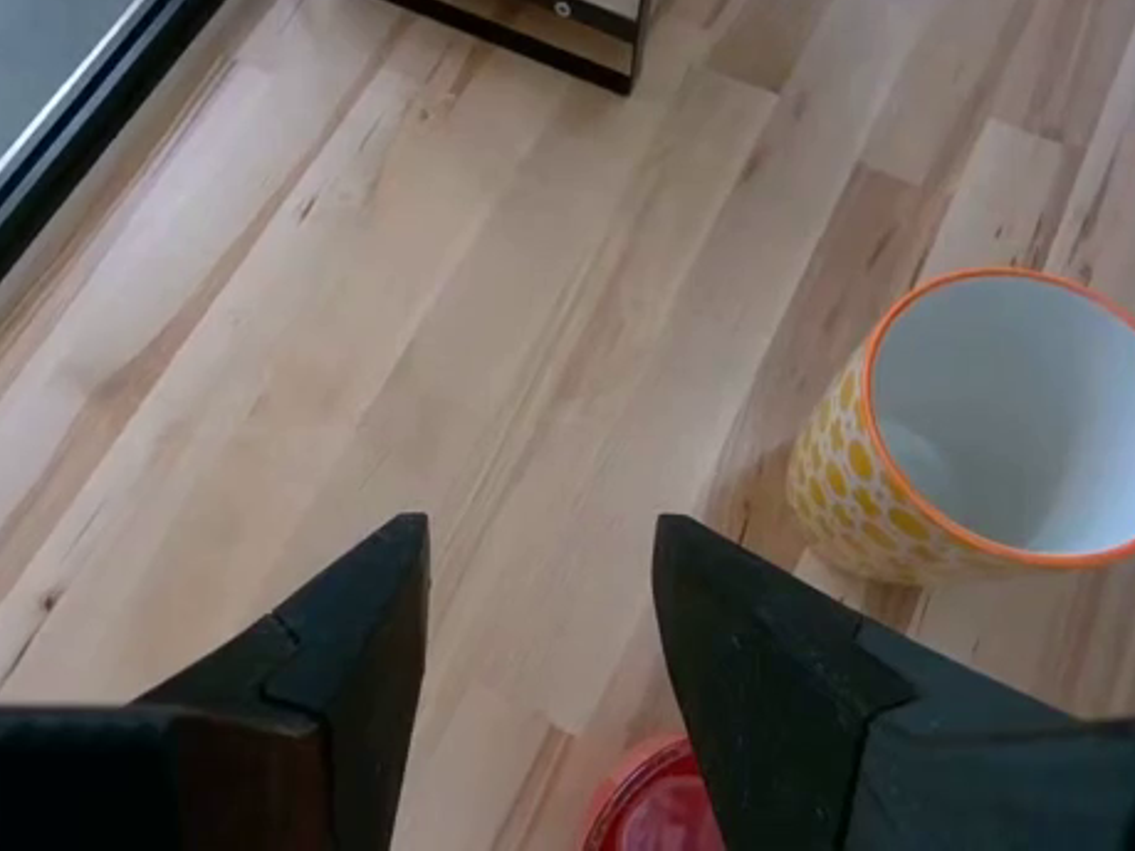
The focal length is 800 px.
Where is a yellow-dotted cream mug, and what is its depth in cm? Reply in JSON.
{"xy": [1000, 451], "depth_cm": 27.6}
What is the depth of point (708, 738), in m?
0.087
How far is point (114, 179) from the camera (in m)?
0.379
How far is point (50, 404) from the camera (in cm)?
34.4
